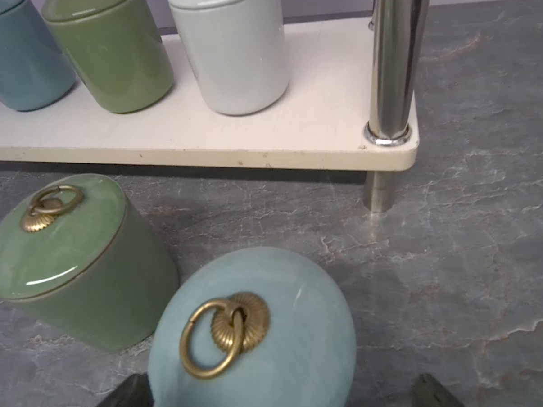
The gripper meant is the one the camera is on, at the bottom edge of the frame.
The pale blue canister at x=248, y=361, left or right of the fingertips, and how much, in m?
Left: 0.010 meters
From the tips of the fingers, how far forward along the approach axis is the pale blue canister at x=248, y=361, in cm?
0.8 centimeters
